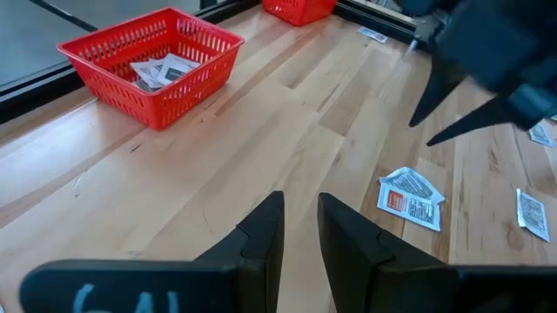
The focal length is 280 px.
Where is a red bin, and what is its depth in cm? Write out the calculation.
Location: (167, 31)
Opposite edges: (132, 20), (195, 104)
Apparent span = √((195 - 132)² + (104 - 20)²) = 105 px
Actual span ≈ 12.1 cm
Distance from the camera = focal length · actual span / apparent span = 280 · 12.1 / 105 = 32.3 cm
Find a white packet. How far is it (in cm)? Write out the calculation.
Location: (399, 203)
Opposite edges: (379, 195), (440, 218)
Apparent span = √((440 - 379)² + (218 - 195)²) = 65 px
Actual span ≈ 6.5 cm
Distance from the camera = focal length · actual span / apparent span = 280 · 6.5 / 65 = 28.0 cm
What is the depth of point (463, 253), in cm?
25.9
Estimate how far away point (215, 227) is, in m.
0.23
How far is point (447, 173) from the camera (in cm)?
33.0
